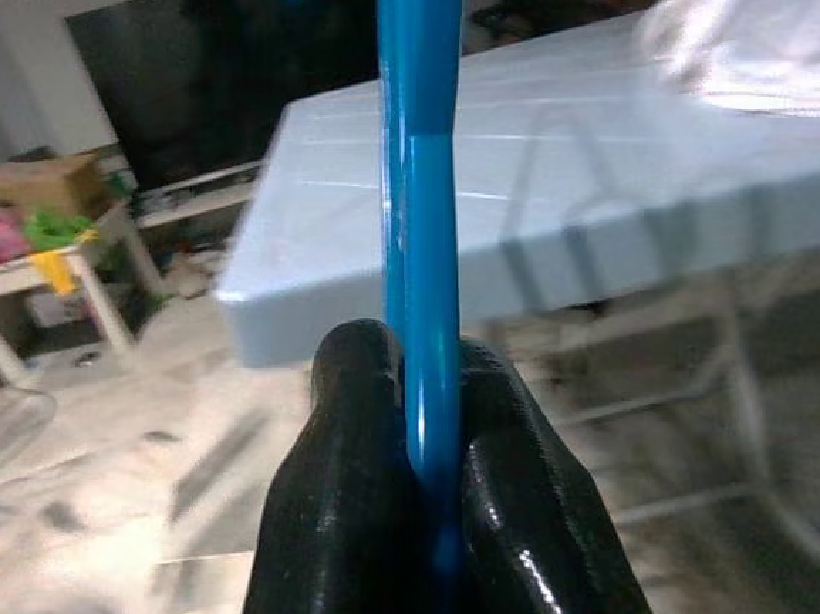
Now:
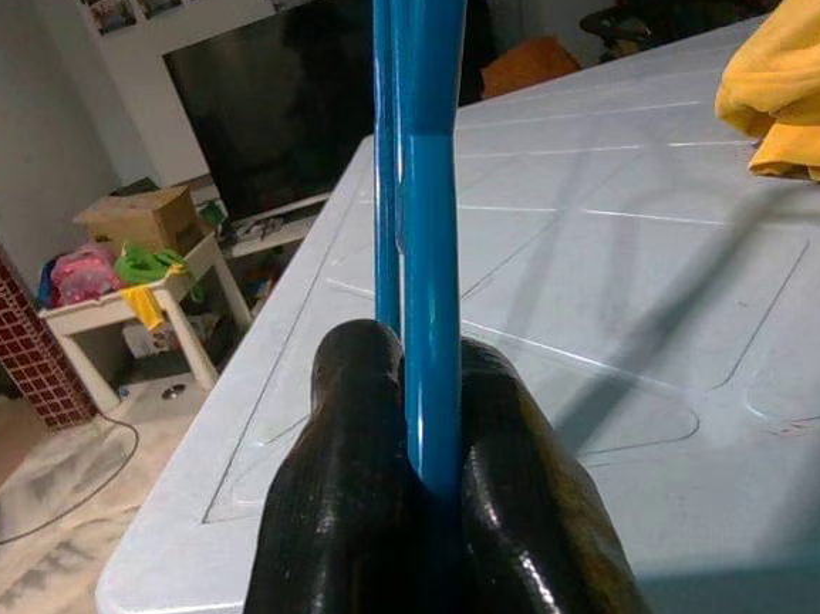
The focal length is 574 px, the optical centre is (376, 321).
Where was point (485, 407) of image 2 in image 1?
on the gripper
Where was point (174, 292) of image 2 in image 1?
[88, 258]
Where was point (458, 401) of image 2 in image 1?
on the gripper
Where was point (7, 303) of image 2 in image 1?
out of view
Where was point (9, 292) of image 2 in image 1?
out of view
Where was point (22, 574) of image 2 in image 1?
out of view
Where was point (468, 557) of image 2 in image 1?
on the gripper
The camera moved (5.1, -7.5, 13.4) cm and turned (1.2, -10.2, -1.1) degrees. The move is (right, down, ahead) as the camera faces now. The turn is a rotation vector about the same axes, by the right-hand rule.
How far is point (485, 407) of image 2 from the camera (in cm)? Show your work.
Same point in image 1: it moves with the camera, so can't triangulate
Estimated depth ≈ 6.7 cm
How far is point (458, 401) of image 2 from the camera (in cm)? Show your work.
Same point in image 1: it moves with the camera, so can't triangulate
Estimated depth ≈ 6.4 cm
